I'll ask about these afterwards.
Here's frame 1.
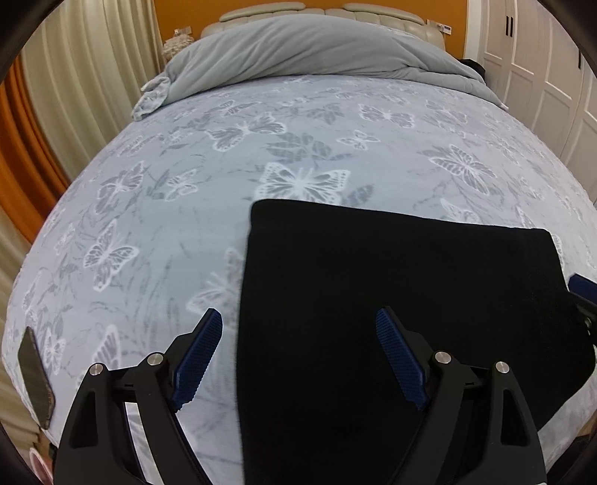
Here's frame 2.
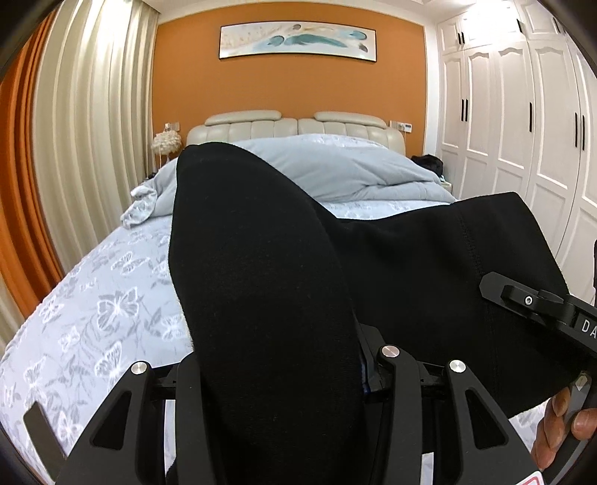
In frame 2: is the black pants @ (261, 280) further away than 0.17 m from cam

No.

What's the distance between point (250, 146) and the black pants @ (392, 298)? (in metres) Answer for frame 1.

0.306 m.

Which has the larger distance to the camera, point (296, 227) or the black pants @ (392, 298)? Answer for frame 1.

Point (296, 227).

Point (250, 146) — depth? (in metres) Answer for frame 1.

0.340 m.

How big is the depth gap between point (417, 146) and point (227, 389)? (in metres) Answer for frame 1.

0.182 m.

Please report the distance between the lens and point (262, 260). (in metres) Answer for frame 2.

0.085 m.

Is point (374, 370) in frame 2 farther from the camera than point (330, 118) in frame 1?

No.

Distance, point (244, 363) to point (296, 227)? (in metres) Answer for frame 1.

0.127 m.

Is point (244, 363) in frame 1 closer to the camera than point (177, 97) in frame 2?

Yes.

